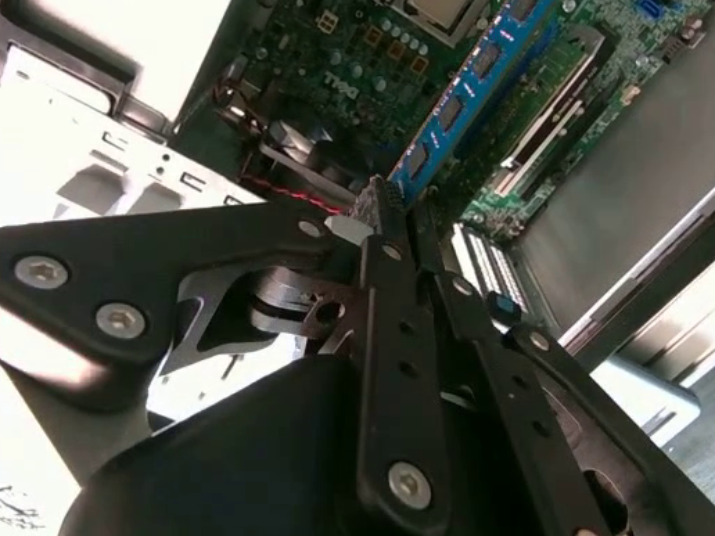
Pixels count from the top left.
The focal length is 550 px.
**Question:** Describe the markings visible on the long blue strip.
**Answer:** A row of dark rectangular chips

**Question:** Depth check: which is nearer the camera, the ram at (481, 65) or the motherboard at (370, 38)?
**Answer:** the ram

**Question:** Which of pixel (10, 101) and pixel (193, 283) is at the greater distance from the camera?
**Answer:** pixel (10, 101)

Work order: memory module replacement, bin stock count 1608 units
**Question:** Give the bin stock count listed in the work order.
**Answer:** The bin stock count is 1608 units.

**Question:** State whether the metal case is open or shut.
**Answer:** The metal case is open, with its insides exposed.

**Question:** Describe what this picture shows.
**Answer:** A black robotic gripper reaches into an open computer case, with its tip at a blue memory module above a green circuit board.

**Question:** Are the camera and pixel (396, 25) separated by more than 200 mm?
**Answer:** yes

